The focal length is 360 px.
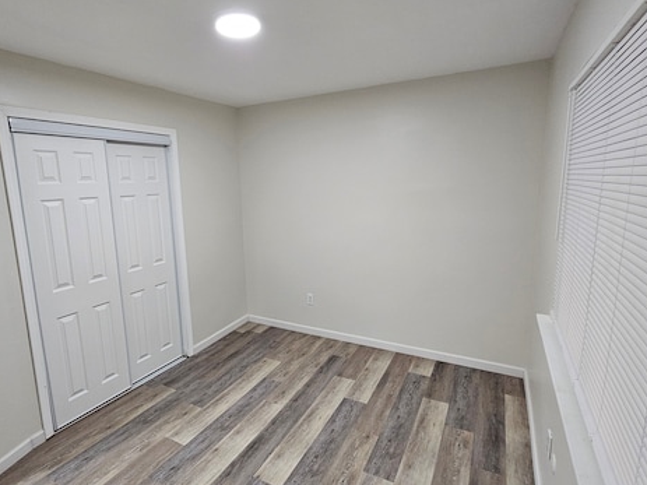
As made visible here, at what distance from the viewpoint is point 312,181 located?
136 inches

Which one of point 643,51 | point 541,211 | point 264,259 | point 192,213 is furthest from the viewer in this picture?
point 264,259

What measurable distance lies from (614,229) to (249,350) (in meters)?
2.98

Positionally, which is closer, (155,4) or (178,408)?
(155,4)

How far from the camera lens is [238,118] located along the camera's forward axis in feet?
12.1

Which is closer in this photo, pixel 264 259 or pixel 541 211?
pixel 541 211

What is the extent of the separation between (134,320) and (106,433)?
2.69ft

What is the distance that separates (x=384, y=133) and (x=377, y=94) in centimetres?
33

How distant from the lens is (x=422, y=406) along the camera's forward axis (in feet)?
8.67

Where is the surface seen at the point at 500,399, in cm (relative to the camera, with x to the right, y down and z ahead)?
(125, 112, 274)

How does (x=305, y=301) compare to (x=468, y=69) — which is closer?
(x=468, y=69)

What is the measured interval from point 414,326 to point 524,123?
5.92ft

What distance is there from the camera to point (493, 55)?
7.88 ft

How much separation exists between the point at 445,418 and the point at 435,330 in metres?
0.85

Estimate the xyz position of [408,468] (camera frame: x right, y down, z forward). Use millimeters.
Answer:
(461, 1265, 2078)

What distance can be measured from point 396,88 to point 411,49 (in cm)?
80

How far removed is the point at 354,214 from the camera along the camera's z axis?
3.34 m

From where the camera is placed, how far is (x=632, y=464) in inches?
35.1

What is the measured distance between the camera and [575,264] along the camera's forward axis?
1632 mm

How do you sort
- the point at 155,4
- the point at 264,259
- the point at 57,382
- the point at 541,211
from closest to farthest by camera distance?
1. the point at 155,4
2. the point at 57,382
3. the point at 541,211
4. the point at 264,259

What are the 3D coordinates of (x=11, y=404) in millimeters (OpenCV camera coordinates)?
(-1819, 943, 1917)

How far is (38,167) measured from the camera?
2027 mm

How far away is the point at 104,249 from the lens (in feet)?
8.08
